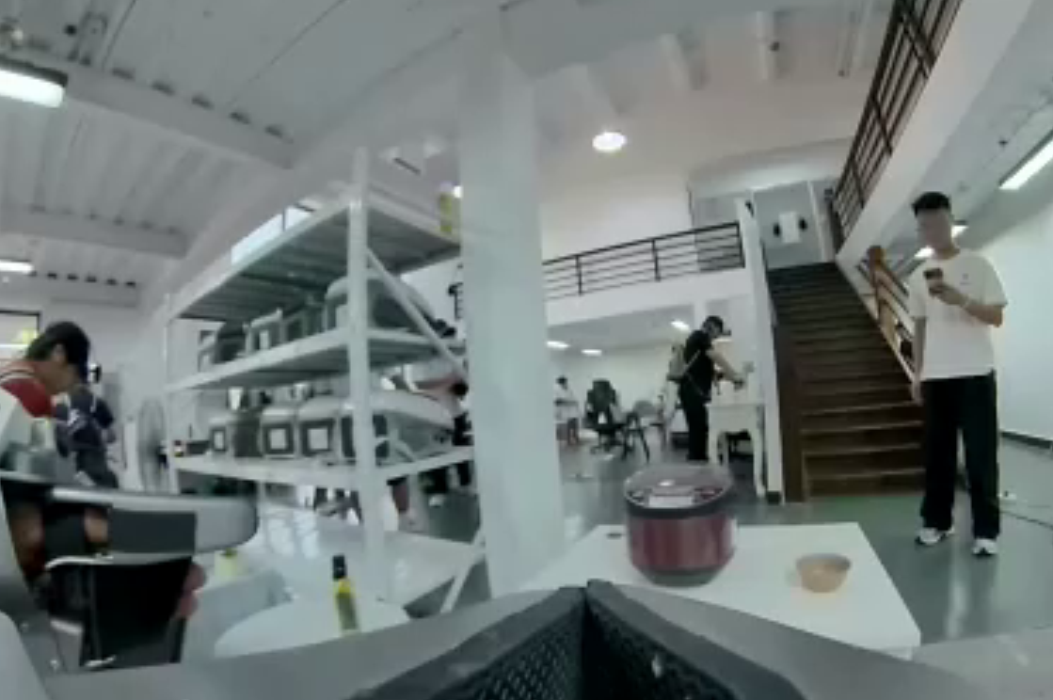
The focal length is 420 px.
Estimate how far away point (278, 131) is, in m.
2.029
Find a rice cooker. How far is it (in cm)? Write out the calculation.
Location: (678, 523)
Opposite edges: (625, 523), (735, 523)
Size in pixels = 735 − 625 = 110 px
Real size ≈ 23.5 cm
Depth = focal length × real size / size in pixels = 420 × 23.5 / 110 = 89.7 cm
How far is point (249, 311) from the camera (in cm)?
204.7
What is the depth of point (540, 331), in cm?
163.7
